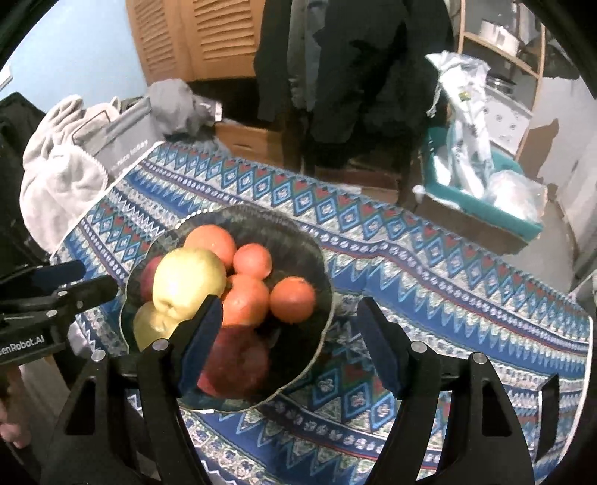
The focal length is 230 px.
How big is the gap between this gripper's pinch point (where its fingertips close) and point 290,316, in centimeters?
8.7

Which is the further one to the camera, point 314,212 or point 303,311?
point 314,212

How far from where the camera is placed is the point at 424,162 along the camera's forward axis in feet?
1.489

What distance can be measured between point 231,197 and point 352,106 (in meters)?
0.350

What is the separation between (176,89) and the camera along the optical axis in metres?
0.607

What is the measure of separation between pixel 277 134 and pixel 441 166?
533mm

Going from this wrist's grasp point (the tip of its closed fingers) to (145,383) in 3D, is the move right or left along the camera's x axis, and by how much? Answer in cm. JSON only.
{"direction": "left", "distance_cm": 4.5}

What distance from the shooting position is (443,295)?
0.236 metres

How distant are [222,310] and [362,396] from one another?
165 mm

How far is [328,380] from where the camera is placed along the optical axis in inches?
7.10

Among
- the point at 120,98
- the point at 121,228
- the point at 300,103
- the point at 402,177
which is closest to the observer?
the point at 121,228

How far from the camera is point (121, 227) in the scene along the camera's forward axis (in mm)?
351

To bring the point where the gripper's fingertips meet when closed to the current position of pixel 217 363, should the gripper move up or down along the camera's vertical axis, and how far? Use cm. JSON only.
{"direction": "down", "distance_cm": 5.9}

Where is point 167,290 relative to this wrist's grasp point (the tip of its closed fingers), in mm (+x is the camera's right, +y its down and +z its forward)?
(-97, 3, 33)

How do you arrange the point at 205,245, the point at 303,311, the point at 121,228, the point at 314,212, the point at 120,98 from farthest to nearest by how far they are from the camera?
1. the point at 120,98
2. the point at 121,228
3. the point at 314,212
4. the point at 205,245
5. the point at 303,311

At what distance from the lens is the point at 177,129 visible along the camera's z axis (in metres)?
0.663

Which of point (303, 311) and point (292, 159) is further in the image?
point (292, 159)

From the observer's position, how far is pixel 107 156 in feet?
1.272

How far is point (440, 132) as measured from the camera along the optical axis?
463 millimetres

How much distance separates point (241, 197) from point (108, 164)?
1.209 ft

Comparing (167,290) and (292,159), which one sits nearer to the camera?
(167,290)

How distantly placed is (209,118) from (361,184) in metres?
0.632

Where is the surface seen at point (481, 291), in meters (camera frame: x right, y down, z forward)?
(0.265, 0.069, 0.229)

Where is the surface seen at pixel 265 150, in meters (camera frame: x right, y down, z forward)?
(-0.089, -0.339, 0.818)

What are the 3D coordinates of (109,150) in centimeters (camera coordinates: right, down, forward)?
(-41.9, -21.4, 38.7)

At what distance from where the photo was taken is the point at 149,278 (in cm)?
21.5

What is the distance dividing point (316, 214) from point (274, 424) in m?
0.267
